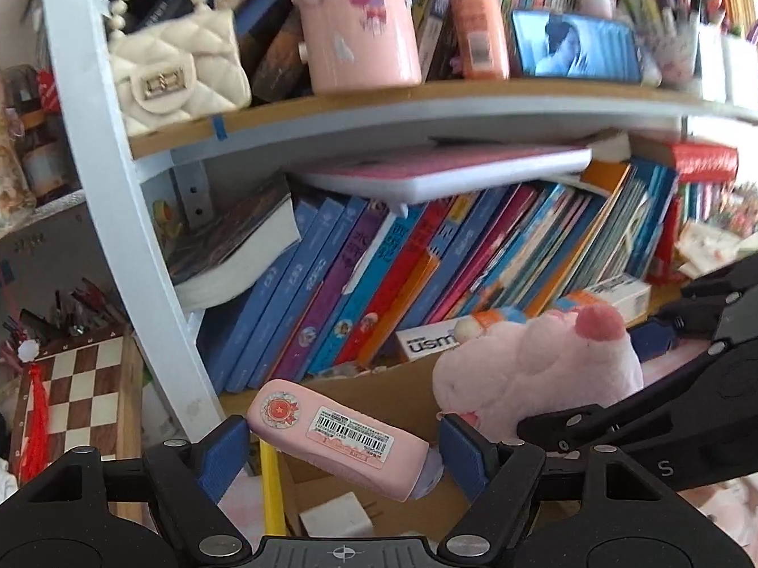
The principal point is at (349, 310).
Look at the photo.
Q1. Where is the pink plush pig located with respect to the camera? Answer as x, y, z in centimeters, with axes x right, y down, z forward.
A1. 9.0, 1.8, 16.4

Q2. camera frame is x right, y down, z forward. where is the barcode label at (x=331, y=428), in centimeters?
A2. -0.5, 3.7, 14.1

